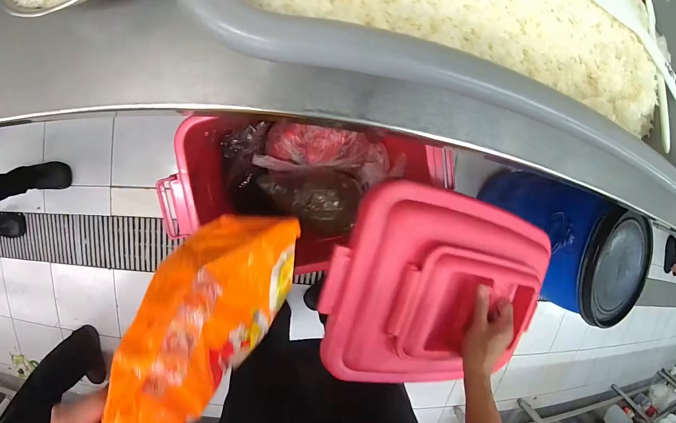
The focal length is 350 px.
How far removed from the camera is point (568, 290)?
0.764 meters

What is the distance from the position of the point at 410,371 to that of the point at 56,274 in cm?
134.3

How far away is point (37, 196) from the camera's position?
965mm

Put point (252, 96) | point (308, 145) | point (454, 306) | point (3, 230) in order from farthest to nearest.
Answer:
point (3, 230), point (308, 145), point (454, 306), point (252, 96)

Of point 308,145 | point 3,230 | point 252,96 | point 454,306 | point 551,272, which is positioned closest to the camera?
point 252,96

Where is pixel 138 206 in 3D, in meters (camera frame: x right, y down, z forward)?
(-0.675, -0.035, 1.066)

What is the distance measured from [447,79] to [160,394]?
296 millimetres

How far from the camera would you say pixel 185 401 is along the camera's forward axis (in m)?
0.243

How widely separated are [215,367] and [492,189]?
114.1cm

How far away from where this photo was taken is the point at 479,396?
424 mm

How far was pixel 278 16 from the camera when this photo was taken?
0.142 m

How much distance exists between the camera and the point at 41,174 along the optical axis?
922 millimetres

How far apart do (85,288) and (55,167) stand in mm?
486

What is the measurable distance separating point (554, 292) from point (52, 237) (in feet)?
5.601

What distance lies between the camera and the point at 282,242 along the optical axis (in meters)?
0.393

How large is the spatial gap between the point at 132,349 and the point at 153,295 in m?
0.068

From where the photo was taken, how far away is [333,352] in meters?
0.488

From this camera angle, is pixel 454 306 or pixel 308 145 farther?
pixel 308 145

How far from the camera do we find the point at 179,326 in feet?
0.837

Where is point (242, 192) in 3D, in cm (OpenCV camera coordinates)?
(-22.4, -4.6, 81.1)

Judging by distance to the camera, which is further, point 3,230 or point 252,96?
point 3,230

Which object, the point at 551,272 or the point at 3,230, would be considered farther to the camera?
the point at 3,230

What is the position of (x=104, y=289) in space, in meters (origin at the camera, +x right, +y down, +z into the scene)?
(-0.865, 0.269, 1.078)
